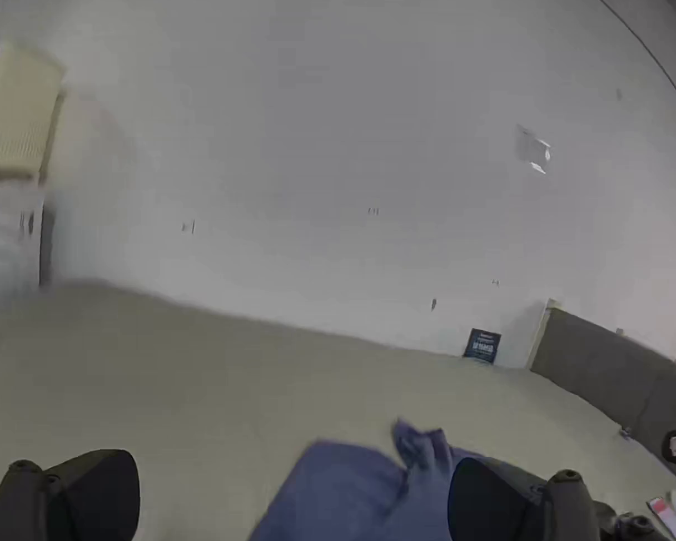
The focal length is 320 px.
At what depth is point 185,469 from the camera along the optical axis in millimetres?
300

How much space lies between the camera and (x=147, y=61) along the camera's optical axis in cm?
95.1

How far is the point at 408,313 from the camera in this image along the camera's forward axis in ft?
4.16

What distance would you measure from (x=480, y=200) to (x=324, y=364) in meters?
0.97

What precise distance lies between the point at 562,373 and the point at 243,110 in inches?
64.61

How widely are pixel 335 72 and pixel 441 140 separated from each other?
49.0cm

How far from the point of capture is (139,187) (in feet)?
3.36

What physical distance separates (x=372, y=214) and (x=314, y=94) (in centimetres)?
50.8

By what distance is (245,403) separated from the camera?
494 mm

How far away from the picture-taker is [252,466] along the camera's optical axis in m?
0.35

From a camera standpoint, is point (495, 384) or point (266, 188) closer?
point (495, 384)

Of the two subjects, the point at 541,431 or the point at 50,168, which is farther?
the point at 50,168

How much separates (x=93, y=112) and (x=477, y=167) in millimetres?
1608

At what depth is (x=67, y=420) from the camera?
11.18 inches

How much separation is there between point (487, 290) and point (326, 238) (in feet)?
2.47

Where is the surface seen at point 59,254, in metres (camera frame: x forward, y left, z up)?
(0.983, 1.159, 0.116)

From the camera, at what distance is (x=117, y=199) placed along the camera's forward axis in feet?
3.32

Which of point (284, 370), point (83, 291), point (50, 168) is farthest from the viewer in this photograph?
point (50, 168)

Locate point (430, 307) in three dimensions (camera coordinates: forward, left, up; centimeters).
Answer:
(128.2, -38.5, -14.7)

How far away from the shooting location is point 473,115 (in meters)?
1.21

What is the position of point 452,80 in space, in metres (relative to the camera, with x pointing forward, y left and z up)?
(1.172, -0.505, 0.821)

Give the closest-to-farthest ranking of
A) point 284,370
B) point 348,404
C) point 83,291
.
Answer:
point 348,404
point 284,370
point 83,291

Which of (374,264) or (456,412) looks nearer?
(456,412)
